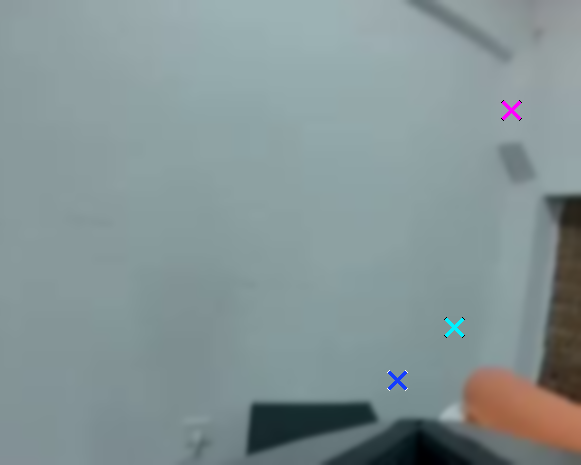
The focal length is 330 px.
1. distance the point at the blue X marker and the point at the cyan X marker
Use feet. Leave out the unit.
1.2
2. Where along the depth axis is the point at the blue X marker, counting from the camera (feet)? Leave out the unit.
4.1
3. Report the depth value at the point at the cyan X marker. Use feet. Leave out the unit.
4.3
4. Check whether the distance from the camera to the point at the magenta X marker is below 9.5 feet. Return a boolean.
true
